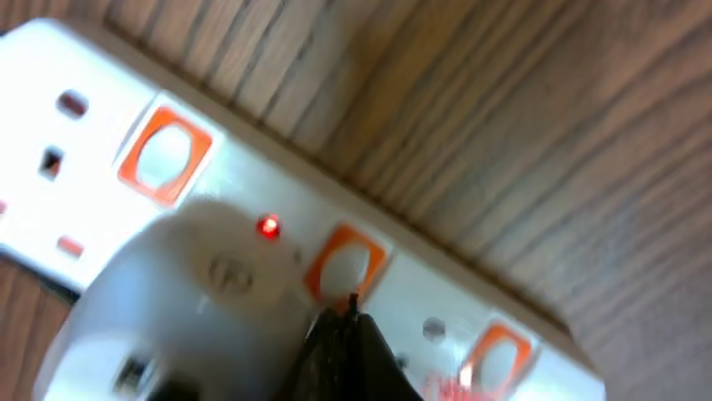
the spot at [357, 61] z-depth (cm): 10
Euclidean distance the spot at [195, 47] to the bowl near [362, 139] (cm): No bowl visible.
